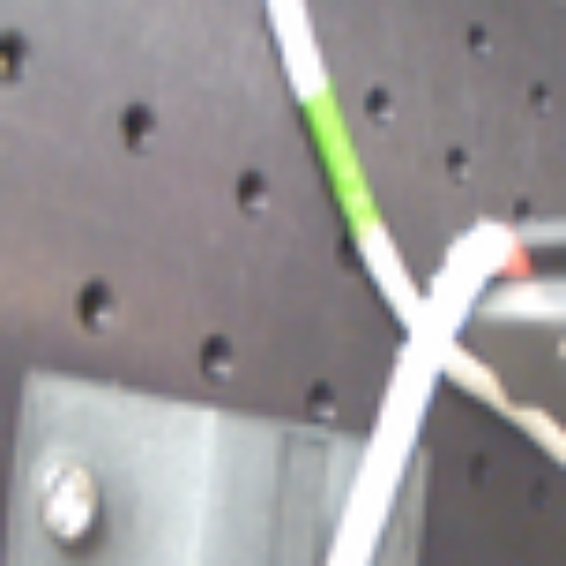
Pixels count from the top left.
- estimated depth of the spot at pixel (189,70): 5.5 inches
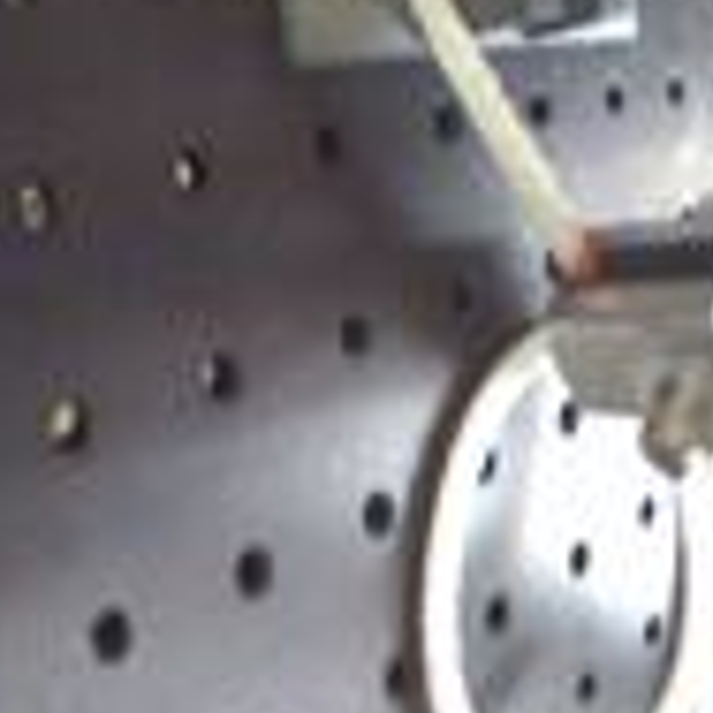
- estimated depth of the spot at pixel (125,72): 4.3 inches
